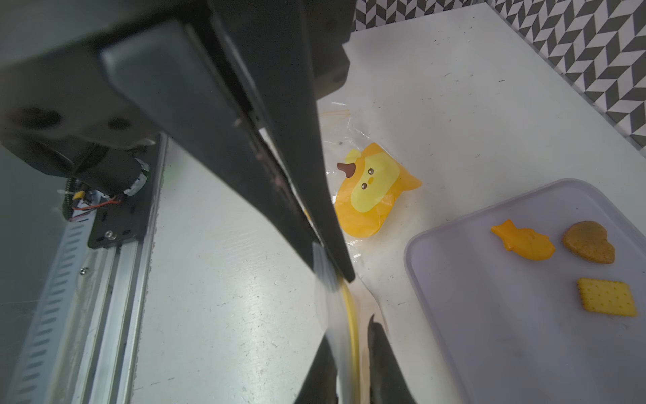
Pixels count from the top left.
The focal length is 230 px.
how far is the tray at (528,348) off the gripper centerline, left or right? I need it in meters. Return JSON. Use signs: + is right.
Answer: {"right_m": 0.199}
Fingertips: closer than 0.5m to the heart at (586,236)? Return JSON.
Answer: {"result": true}
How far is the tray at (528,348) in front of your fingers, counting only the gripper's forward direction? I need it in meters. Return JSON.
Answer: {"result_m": 0.090}
